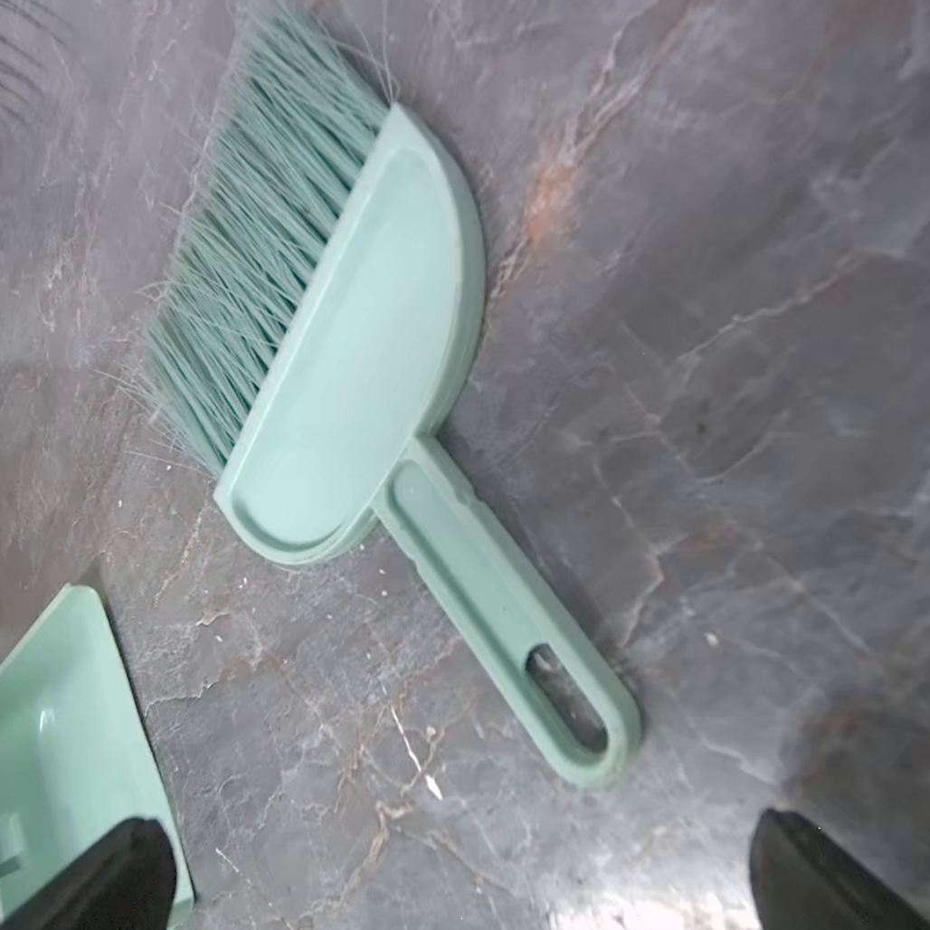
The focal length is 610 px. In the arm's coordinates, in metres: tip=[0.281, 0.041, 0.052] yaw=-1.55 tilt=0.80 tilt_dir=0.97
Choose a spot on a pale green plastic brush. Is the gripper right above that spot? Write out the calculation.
Pale green plastic brush: pixel (324, 299)
Going straight down, the gripper lands at: (572, 757)
Gap right in the image ~ -0.072 m
Gap up in the image ~ 0.098 m
Image right, in the arm's axes = (cos(yaw), sin(yaw)) = (cos(-1.55), sin(-1.55)) = (0.021, -1.000)
Image up, in the arm's axes = (-sin(yaw), cos(yaw)) = (1.000, 0.021)
Move = gap right * image right + gap up * image up = -0.072 * (0.021, -1.000) + 0.098 * (1.000, 0.021) = (0.096, 0.074) m
Target = tip + move = (0.281, 0.041) + (0.096, 0.074) = (0.377, 0.115) m
Length of the move = sqrt(0.096**2 + 0.074**2) = 0.121 m
Lined up (within 0.02 m)? 0.121 >= 0.02, so no
